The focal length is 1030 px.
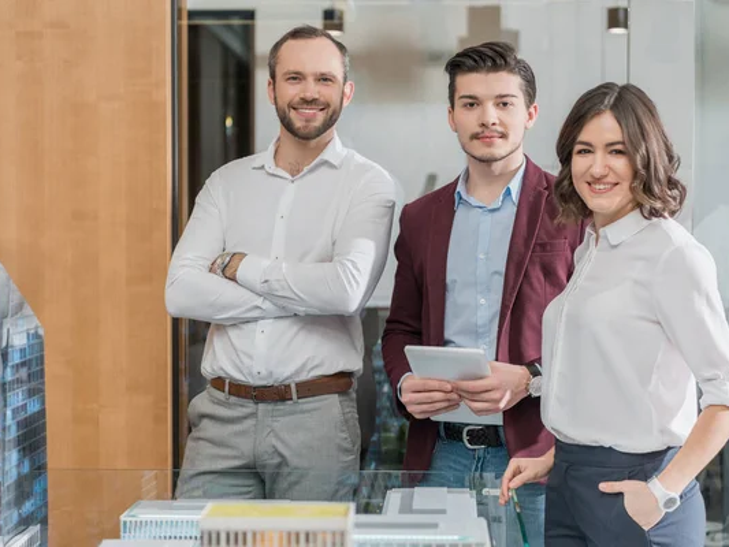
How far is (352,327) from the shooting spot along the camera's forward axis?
3.27 m

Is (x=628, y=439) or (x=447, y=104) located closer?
(x=628, y=439)

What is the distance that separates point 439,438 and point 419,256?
21.6 inches

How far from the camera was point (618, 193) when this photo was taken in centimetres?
217

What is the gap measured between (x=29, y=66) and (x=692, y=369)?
2.90 m

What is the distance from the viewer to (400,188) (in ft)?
13.0

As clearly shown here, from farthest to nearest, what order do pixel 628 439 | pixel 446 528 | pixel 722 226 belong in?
1. pixel 722 226
2. pixel 628 439
3. pixel 446 528

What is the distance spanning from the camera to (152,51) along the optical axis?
3.91 meters

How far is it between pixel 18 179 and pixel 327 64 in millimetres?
1438

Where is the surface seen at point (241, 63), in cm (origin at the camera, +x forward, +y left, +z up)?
(401, 48, 82)

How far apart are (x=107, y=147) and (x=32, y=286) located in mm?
609

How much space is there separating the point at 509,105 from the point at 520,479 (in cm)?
121

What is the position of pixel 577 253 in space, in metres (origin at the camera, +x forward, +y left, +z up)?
(2.39, -0.50, 0.05)

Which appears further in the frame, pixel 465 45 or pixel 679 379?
pixel 465 45

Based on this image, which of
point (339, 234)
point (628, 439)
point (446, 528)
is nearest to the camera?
point (446, 528)

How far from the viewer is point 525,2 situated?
12.9 feet

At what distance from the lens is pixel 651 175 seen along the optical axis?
213 cm

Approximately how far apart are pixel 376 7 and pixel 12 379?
2.40 metres

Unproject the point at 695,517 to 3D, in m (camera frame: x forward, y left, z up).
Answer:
(2.06, -0.67, -0.49)

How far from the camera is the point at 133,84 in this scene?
391cm

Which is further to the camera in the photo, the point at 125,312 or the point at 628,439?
the point at 125,312

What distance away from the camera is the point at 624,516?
2033 millimetres

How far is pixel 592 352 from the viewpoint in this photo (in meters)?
2.14
